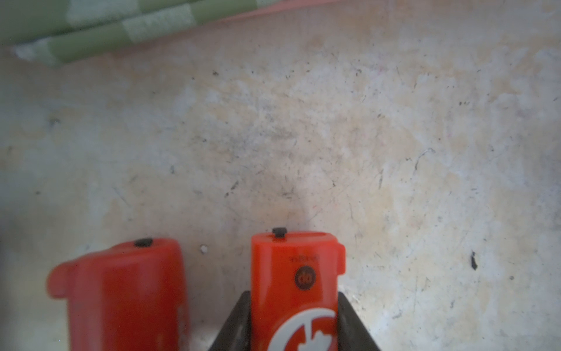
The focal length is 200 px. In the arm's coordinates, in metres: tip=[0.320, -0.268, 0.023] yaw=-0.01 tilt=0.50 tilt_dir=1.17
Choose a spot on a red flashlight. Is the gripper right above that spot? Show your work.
Red flashlight: at (294, 267)
Spot straight below the gripper: (287, 297)
Gap right in the image ≈ -0.003 m
Gap up in the image ≈ 0.026 m
Image right, in the arm's axes = (cos(yaw), sin(yaw)) = (cos(-0.01), sin(-0.01)) = (1.000, -0.010)
Image up, in the arm's axes = (-sin(yaw), cos(yaw)) = (0.010, 1.000)
Move = gap right × image right + gap up × image up = -0.003 × (1.000, -0.010) + 0.026 × (0.010, 1.000) = (-0.003, 0.026) m
Target = tip + move = (0.320, -0.268) + (-0.003, 0.026) = (0.317, -0.242) m
Length of the move = √((-0.003)² + 0.026²) = 0.026 m
Lined up (within 0.02 m)? 0.026 ≥ 0.02, so no
